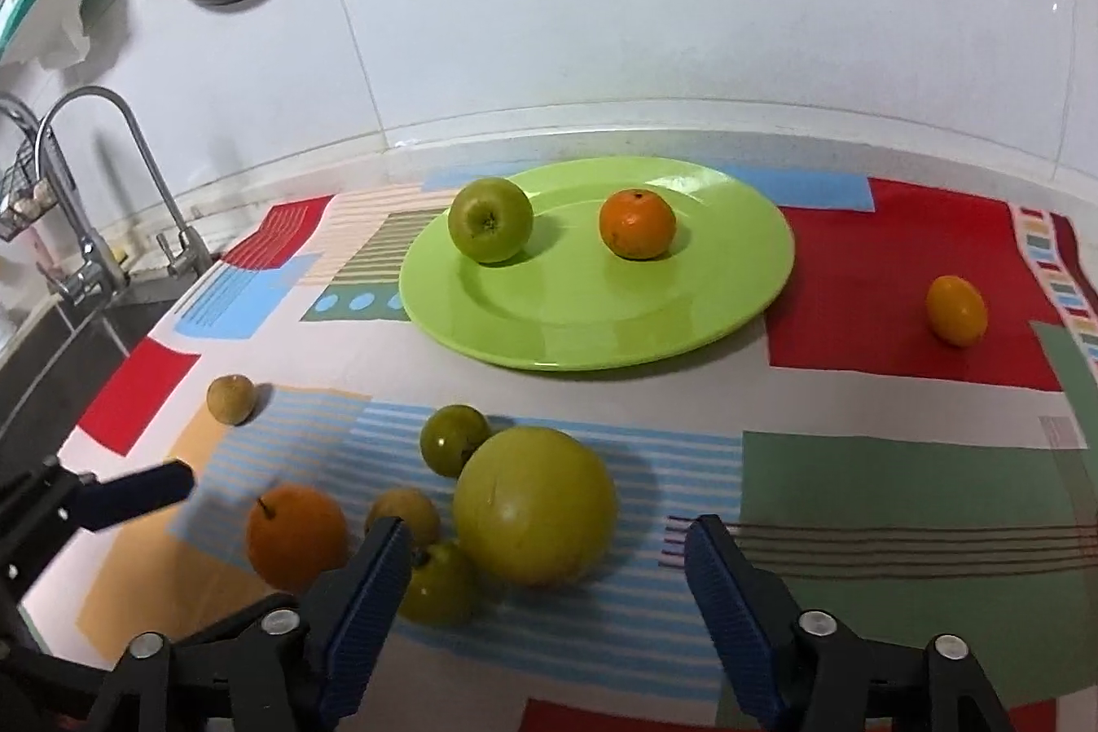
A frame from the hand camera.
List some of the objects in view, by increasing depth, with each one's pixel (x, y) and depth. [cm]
- large yellow-green fruit: [532, 506], 12.9 cm
- small green fruit: [442, 589], 13.5 cm
- orange fruit: [296, 533], 14.7 cm
- small brown fruit: [412, 506], 15.9 cm
- orange fruit: [956, 311], 17.7 cm
- small green fruit: [450, 437], 17.8 cm
- small brown fruit: [231, 399], 22.5 cm
- orange fruit: [637, 223], 24.8 cm
- green plate: [565, 302], 25.0 cm
- small green fruit: [490, 220], 26.3 cm
- metal faucet: [194, 254], 41.3 cm

